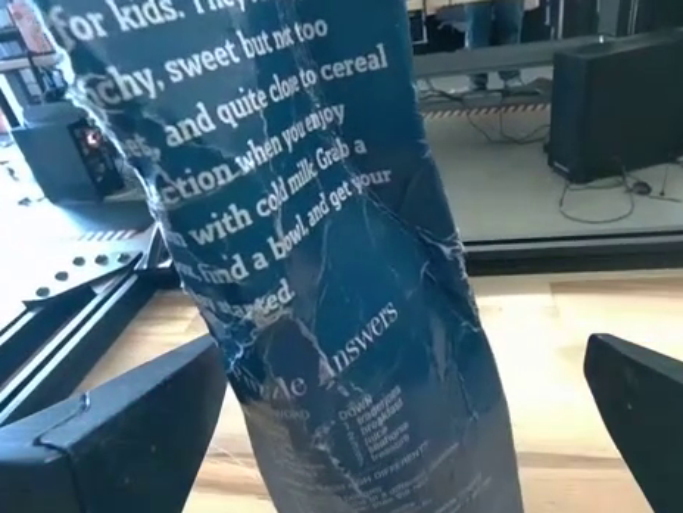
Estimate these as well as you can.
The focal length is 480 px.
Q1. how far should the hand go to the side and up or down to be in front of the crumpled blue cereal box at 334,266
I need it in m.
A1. left: 0.015 m / up: 0.029 m

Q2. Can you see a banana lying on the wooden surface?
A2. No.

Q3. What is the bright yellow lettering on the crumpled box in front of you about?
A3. The lettering is white, not yellow.

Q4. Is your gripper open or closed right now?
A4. Open.

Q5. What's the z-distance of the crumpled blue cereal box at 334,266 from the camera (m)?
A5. 0.080 m

